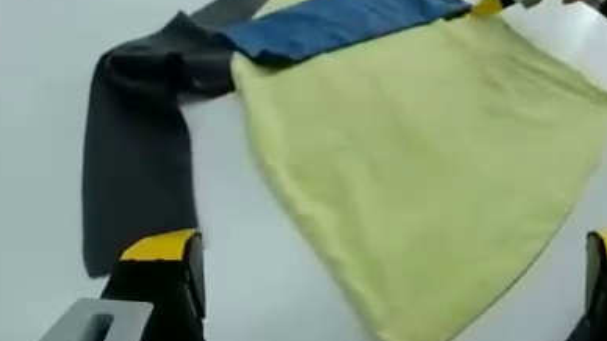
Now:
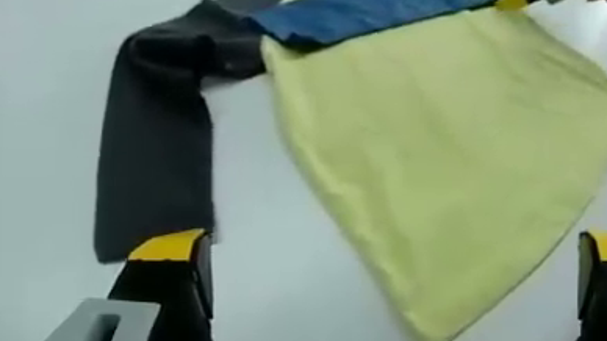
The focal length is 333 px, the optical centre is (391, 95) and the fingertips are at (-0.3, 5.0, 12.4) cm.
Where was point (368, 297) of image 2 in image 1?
[342, 317]
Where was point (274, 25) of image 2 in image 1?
[245, 41]
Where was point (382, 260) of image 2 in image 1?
[355, 280]
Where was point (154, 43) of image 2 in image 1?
[128, 60]
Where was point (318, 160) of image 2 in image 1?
[289, 178]
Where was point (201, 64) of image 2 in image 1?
[173, 81]
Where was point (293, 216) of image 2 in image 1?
[267, 233]
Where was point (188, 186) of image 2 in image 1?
[170, 197]
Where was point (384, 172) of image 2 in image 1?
[355, 189]
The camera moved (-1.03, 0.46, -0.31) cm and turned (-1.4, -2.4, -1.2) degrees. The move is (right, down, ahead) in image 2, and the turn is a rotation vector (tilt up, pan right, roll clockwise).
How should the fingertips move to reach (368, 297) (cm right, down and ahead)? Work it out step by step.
Same point in image 1: (342, 317)
Lens distortion: too large to triangulate
Depth by eye ≈ 15.2 cm
Right of the camera ≈ -1.2 cm
Down from the camera ≈ 10.7 cm
Offset = (right, down, depth) − fingertips = (-1.2, 10.7, 15.2) − (-0.3, 5.0, 12.4) = (-0.9, 5.7, 2.8) cm
Would the fingertips close on that exact spot? no
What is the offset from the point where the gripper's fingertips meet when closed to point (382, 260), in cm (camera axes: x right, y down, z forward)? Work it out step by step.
Same point in image 1: (355, 280)
Lens distortion: too large to triangulate
Depth by eye ≈ 16.9 cm
Right of the camera ≈ -0.5 cm
Down from the camera ≈ 9.2 cm
Offset = (right, down, depth) − fingertips = (-0.5, 9.2, 16.9) − (-0.3, 5.0, 12.4) = (-0.2, 4.2, 4.5) cm
Would the fingertips close on that exact spot? no
